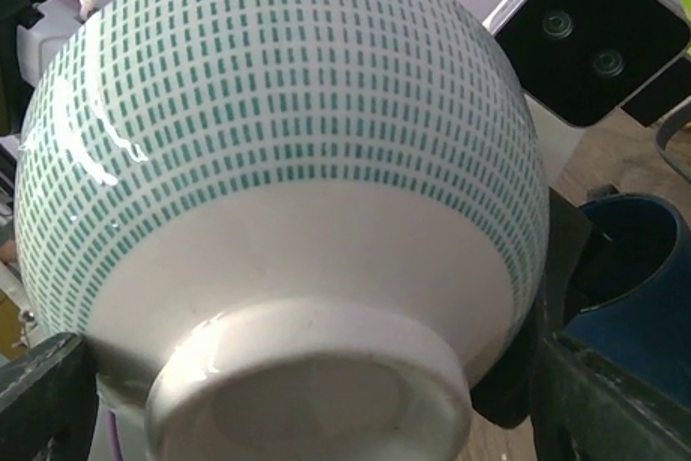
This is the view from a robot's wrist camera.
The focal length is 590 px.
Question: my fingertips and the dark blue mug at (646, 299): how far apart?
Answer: That's about 0.236 meters.

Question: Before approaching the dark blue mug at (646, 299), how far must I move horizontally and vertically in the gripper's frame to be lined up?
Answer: Go 0.155 meters to the right and 0.102 meters down.

